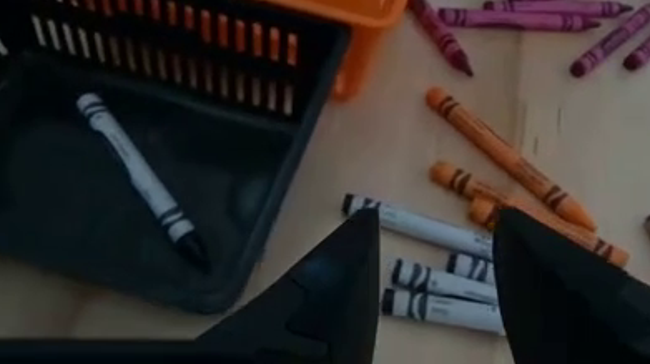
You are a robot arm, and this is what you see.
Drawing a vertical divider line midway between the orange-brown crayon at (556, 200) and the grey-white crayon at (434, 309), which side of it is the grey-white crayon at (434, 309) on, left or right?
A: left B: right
A
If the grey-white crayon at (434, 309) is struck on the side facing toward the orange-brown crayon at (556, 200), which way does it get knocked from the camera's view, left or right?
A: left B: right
A
